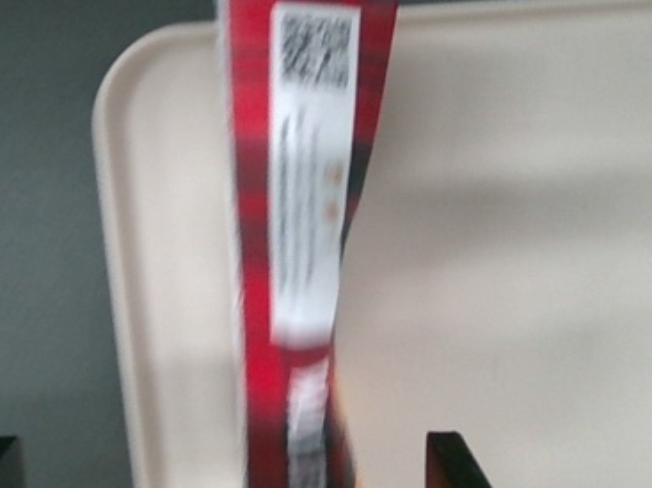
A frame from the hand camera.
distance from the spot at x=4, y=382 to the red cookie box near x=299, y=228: 18.1 centimetres.
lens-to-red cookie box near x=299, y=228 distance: 14.9 centimetres.
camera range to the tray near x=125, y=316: 26.5 centimetres.
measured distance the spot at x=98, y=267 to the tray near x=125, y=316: 2.2 centimetres.
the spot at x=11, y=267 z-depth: 26.1 centimetres.
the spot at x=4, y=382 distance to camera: 26.7 centimetres.
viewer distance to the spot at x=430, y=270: 28.2 centimetres.
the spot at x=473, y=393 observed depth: 29.2 centimetres.
